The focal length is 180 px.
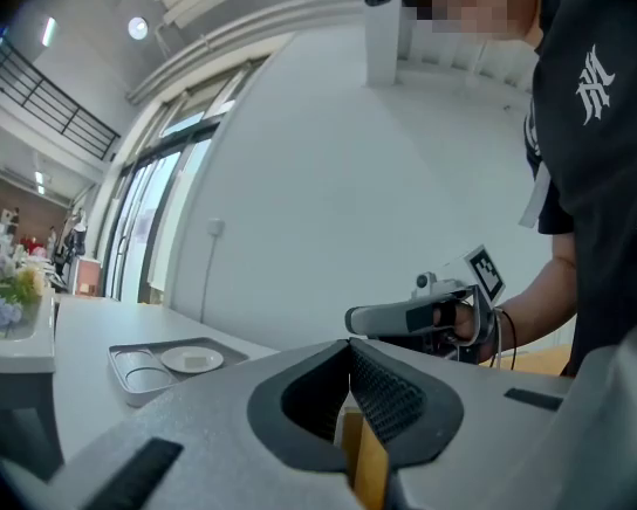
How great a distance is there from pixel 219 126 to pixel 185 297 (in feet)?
4.369

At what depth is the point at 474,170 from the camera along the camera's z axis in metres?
0.612

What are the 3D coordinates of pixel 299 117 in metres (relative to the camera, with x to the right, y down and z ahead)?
(-0.145, -0.888, 0.977)

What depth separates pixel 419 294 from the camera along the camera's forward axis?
0.685 feet

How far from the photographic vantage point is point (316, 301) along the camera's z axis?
27.98 inches

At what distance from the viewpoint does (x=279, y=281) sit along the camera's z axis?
2.543 feet

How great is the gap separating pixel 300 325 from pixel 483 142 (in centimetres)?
132.4

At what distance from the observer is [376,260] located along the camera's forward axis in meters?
0.675

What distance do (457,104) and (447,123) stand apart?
24.9cm

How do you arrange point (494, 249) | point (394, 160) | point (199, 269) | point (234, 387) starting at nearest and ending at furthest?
point (234, 387) < point (494, 249) < point (394, 160) < point (199, 269)

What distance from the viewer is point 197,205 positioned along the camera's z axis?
105.7 cm

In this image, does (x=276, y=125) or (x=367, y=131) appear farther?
(x=276, y=125)

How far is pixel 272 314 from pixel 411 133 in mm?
1129

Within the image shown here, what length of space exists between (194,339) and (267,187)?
30.04 inches

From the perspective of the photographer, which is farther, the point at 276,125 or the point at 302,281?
the point at 276,125

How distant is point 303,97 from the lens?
1.026 m

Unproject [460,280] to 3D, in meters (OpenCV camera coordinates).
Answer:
(0.160, 0.030, 0.163)

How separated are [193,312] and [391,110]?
5.330 feet

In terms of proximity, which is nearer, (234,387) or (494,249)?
(234,387)

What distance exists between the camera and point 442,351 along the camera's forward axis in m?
0.158

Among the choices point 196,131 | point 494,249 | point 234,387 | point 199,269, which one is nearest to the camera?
point 234,387

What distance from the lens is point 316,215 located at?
0.788m

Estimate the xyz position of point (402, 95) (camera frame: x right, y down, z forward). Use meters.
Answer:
(0.504, -1.028, 0.813)
